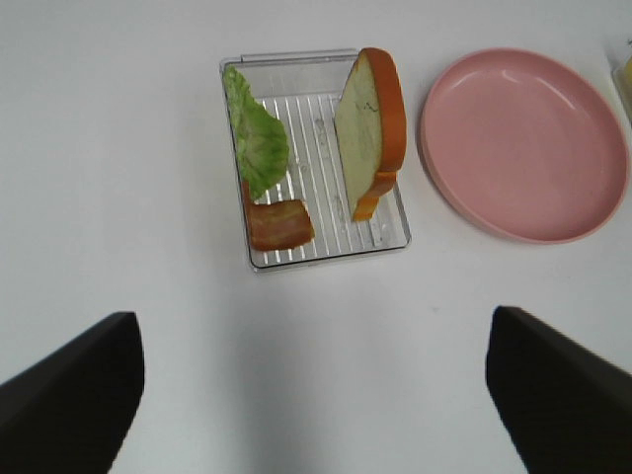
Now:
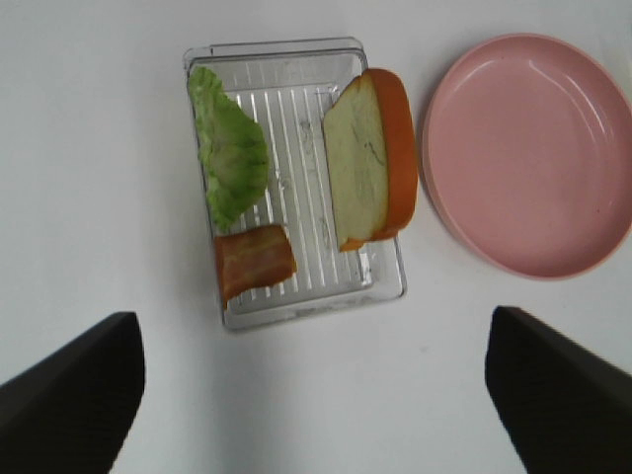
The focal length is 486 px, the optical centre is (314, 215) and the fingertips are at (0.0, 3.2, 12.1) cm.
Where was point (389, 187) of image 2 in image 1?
[382, 126]
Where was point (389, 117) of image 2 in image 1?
[379, 73]
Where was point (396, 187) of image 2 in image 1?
[388, 127]
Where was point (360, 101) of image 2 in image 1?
[359, 75]
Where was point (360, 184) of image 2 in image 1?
[363, 143]
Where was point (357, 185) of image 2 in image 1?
[361, 147]
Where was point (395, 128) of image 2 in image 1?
[384, 79]
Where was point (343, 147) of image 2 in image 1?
[349, 126]
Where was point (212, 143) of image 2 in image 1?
[243, 132]
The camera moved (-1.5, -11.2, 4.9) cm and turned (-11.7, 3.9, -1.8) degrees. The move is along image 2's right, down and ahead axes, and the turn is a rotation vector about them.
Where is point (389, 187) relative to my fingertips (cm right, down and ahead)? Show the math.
Same point in image 1: (382, 126)
Lens distortion: small
Without the rotation = (382, 126) rotated by (11.7, -3.9, 1.8) degrees = (356, 21)
Disparity in y = 21 - 187 = -166 px
Pixels from centre = 21 - 215 = -194 px
Depth = (focal length * move down - pixels from centre * move ahead) / disparity = (486 * (-11.2) - (-194) * 4.9) / (-166) = (-5443.2 - (-950.6)) / (-166) = -4492.6 / (-166) = 27.1 cm
Right of the camera = (x - centre x) * depth / focal length = (389 - 314) * 27.1 / 486 = 4.2 cm
Down from the camera = (y - centre y) * depth / focal length = (187 - 215) * 27.1 / 486 = -1.6 cm
From the fingertips = (right, down, depth) - fingertips = (4.2, -1.6, 27.1) - (0.0, 3.2, 12.1) = (4.2, -4.8, 15.0) cm
Would the fingertips close on that exact spot? no
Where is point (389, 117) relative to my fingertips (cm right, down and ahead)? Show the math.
Same point in image 1: (379, 73)
Lens distortion: small
Without the rotation = (379, 73) rotated by (11.7, -3.9, 1.8) degrees = (356, -40)
Disparity in y = -40 - 117 = -157 px
Pixels from centre = -40 - 215 = -255 px
Depth = (focal length * move down - pixels from centre * move ahead) / disparity = (486 * (-11.2) - (-255) * 4.9) / (-157) = (-5443.2 - (-1249.5)) / (-157) = -4193.7 / (-157) = 26.7 cm
Right of the camera = (x - centre x) * depth / focal length = (389 - 314) * 26.7 / 486 = 4.1 cm
Down from the camera = (y - centre y) * depth / focal length = (117 - 215) * 26.7 / 486 = -5.4 cm
From the fingertips = (right, down, depth) - fingertips = (4.1, -5.4, 26.7) - (0.0, 3.2, 12.1) = (4.1, -8.6, 14.6) cm
Would the fingertips close on that exact spot? no
